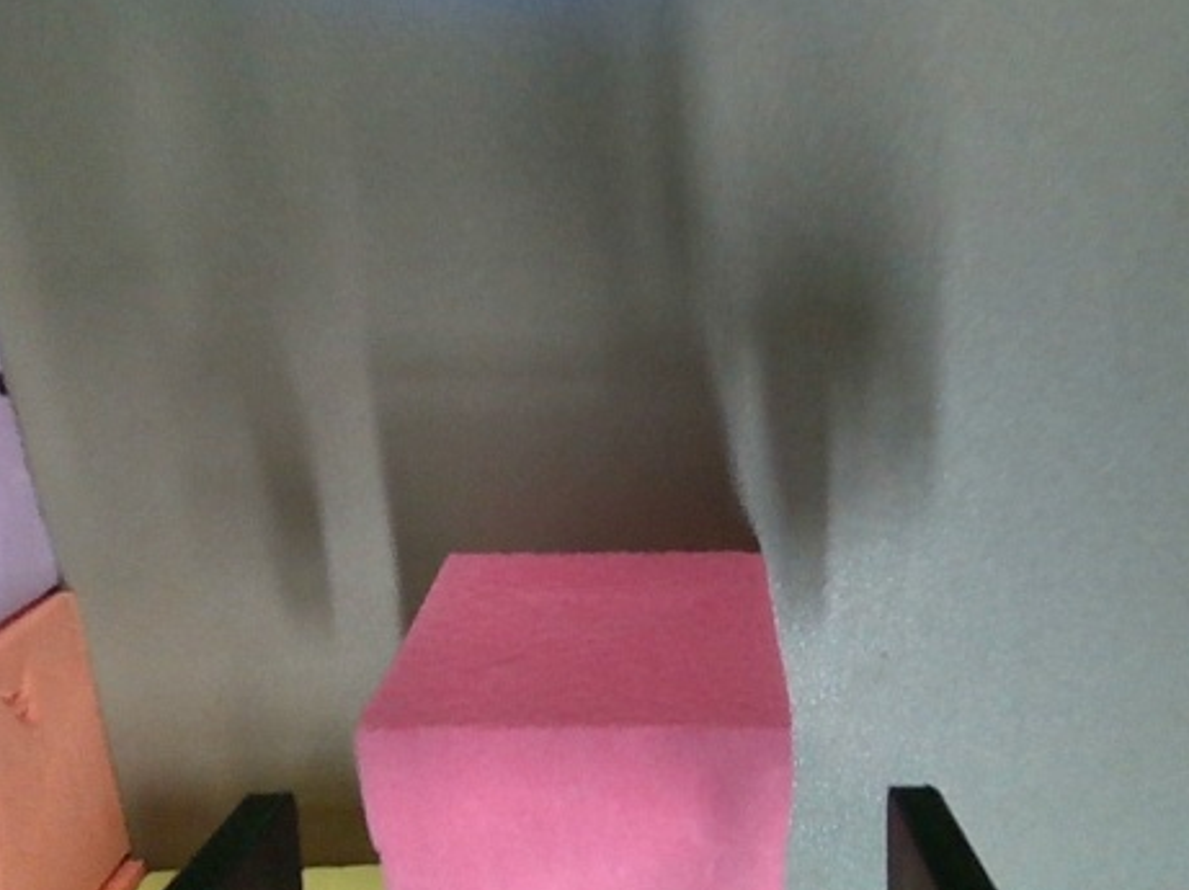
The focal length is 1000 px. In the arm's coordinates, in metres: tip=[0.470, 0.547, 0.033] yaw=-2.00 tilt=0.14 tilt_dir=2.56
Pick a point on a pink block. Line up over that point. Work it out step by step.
Pink block: at (584, 808)
Going straight down, the gripper lands at: (595, 800)
Gap right in the image ≈ 0.002 m
Gap up in the image ≈ 0.020 m
Image right, in the arm's axes = (cos(yaw), sin(yaw)) = (cos(-2.00), sin(-2.00)) = (-0.416, -0.909)
Image up, in the arm's axes = (-sin(yaw), cos(yaw)) = (0.909, -0.416)
Move = gap right × image right + gap up × image up = 0.002 × (-0.416, -0.909) + 0.020 × (0.909, -0.416) = (0.017, -0.010) m
Goal = tip + move = (0.470, 0.547) + (0.017, -0.010) = (0.487, 0.537) m
Distance to move = √(0.017² + (-0.010)²) = 0.01972 m
Lined up before the move (within 0.02 m)? 0.01972 < 0.02, so yes
